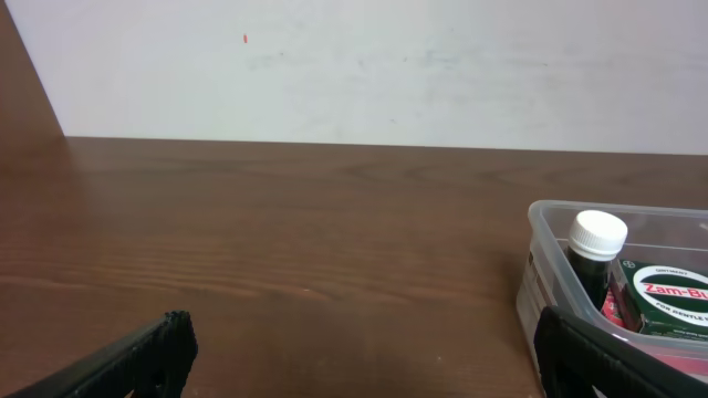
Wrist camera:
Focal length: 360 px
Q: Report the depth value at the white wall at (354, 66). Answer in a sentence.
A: Along the camera's viewing axis, the white wall at (354, 66) is 54.8 cm out.
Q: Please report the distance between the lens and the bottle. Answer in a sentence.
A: From the look of it, the bottle is 21.8 cm from the camera.
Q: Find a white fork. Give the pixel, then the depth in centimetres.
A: I don't see a white fork.
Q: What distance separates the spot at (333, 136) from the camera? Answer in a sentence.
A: The image puts the spot at (333, 136) at a depth of 61.0 cm.
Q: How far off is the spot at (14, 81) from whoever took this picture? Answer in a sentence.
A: Seen from the camera, the spot at (14, 81) lies at a depth of 55.0 cm.
